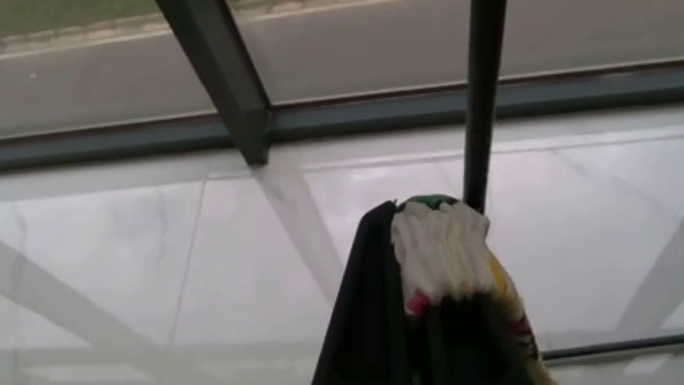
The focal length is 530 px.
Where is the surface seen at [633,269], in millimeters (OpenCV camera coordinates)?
(636, 168, 1121)

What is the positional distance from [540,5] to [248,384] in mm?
1058

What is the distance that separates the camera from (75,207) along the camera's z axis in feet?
4.801

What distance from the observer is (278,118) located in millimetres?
1428

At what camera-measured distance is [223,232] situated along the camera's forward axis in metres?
1.348

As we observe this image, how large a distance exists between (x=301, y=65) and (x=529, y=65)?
0.566 meters

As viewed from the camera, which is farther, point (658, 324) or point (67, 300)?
point (67, 300)

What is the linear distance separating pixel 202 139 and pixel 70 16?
413mm

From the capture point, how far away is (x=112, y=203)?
57.15 inches

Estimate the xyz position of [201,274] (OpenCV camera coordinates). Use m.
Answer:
(-0.346, 0.203, 1.299)

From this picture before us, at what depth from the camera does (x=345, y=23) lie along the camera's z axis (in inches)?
48.47

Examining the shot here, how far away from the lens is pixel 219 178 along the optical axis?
1.436 m

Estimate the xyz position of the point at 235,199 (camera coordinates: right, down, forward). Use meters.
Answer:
(-0.278, 0.020, 1.392)

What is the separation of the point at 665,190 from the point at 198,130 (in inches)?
46.29

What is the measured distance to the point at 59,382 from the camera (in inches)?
47.81

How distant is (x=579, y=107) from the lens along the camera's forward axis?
1.325 m

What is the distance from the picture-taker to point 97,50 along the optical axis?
1.292 metres

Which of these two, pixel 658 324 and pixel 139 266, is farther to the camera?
pixel 139 266

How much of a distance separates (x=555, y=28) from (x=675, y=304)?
26.30 inches

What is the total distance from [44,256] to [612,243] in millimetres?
1419

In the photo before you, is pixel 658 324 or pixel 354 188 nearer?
pixel 658 324
